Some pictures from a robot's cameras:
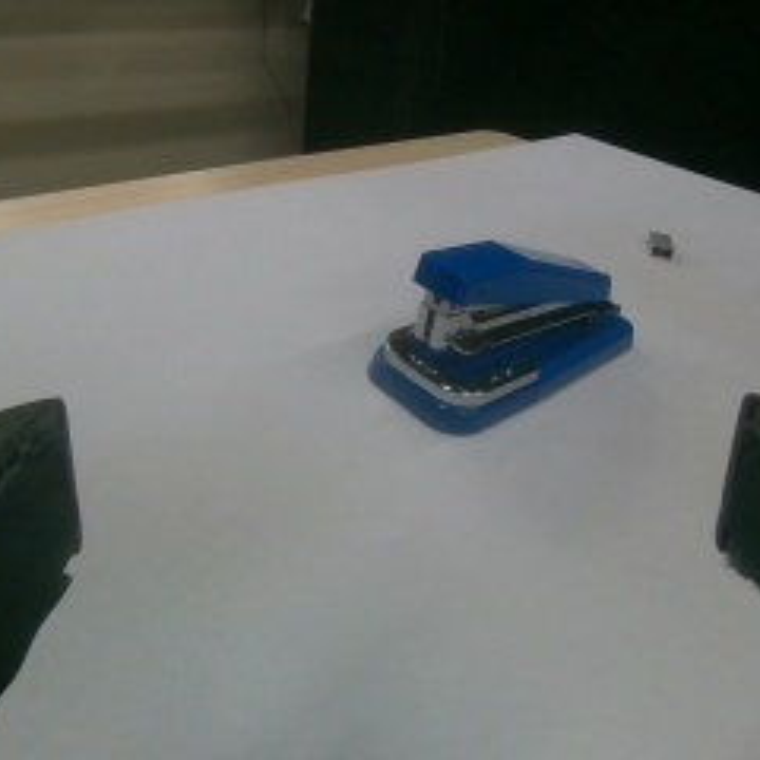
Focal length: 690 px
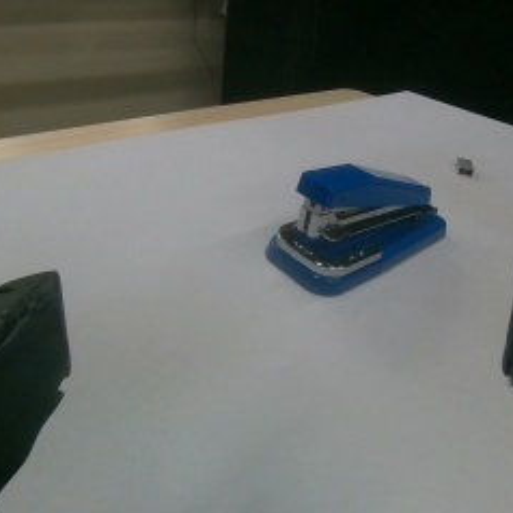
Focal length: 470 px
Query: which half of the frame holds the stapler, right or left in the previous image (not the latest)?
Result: Right
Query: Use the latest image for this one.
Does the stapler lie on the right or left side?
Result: Right
